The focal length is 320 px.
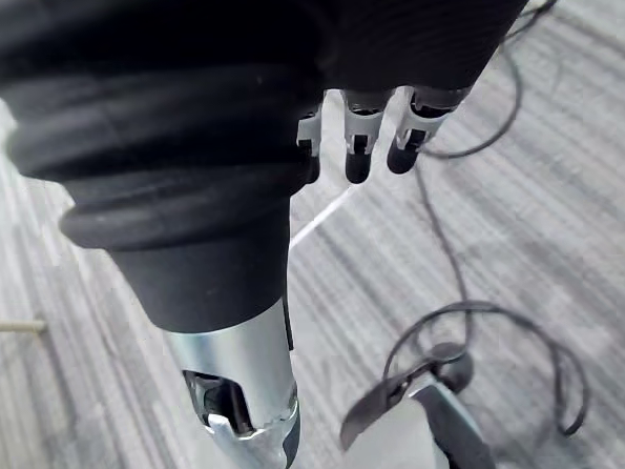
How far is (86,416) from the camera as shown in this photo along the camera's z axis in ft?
1.95

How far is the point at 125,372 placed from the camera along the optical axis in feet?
1.93

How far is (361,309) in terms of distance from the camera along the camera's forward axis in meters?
0.45

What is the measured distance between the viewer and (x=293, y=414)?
8.3cm

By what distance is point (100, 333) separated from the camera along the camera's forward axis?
2.125 ft

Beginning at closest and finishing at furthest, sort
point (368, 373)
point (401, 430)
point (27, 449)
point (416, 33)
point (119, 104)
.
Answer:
point (119, 104), point (416, 33), point (401, 430), point (368, 373), point (27, 449)

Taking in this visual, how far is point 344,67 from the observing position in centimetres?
7.7

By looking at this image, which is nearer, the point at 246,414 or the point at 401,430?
the point at 246,414

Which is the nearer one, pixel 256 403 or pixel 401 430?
pixel 256 403

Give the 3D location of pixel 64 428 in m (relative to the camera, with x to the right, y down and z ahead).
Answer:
(-0.505, 0.395, 0.612)

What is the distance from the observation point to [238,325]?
66mm

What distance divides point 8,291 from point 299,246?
860 millimetres

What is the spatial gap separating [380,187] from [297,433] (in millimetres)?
440

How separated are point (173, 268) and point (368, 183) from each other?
1.534 feet

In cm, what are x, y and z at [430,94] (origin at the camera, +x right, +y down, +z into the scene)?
(3.9, -4.7, 11.0)

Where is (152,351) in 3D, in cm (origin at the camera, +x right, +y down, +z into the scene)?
(-29.8, 21.9, 57.7)

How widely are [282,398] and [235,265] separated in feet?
0.13

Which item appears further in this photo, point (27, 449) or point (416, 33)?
point (27, 449)

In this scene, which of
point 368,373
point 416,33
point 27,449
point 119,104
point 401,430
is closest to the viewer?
point 119,104

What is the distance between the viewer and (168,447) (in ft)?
1.66

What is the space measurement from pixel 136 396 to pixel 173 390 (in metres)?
0.09

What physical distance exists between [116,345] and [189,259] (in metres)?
0.71

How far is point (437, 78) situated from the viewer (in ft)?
0.31
